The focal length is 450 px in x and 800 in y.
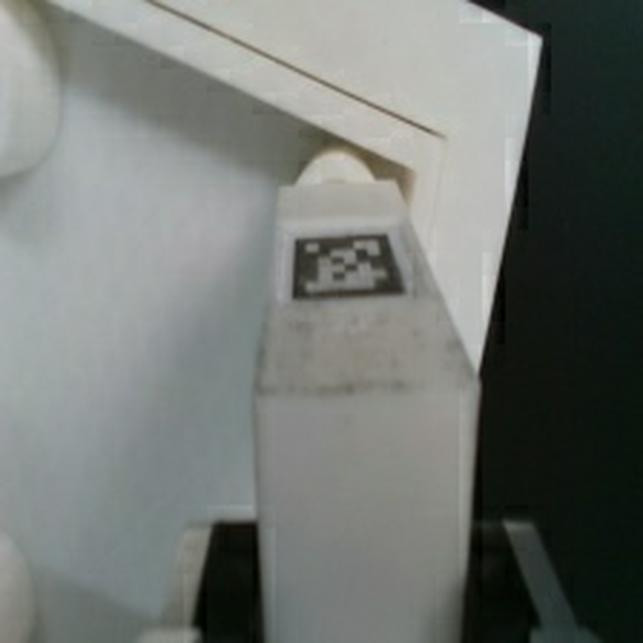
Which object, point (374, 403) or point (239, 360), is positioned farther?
point (239, 360)

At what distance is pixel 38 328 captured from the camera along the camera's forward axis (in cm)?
17.2

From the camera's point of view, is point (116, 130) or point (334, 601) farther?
point (116, 130)

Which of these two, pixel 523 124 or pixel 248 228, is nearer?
pixel 523 124

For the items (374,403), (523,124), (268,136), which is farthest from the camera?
(268,136)

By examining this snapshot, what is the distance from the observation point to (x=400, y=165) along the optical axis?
0.435 ft

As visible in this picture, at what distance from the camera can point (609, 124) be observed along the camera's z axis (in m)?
0.151

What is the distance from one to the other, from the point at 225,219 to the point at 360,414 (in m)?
0.112

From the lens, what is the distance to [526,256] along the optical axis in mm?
158

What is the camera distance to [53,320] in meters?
0.171

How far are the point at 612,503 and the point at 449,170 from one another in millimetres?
103

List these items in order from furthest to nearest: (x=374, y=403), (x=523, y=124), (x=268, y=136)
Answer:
(x=268, y=136) → (x=523, y=124) → (x=374, y=403)

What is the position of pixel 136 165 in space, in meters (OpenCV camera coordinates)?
(-0.067, -0.030, 0.161)

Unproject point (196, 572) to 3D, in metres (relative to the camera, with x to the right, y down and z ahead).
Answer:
(-0.021, 0.024, 0.075)

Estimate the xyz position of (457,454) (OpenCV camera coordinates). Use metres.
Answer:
(0.018, 0.011, 0.063)

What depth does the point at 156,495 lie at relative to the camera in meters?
0.179

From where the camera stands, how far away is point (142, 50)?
0.156 metres

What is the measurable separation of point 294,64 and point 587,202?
4.05 inches

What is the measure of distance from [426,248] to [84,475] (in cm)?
14.1

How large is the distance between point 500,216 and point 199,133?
0.329ft

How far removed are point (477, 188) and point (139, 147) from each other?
0.114 metres

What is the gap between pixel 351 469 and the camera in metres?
0.062

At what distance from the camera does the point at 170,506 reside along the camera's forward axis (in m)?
0.179
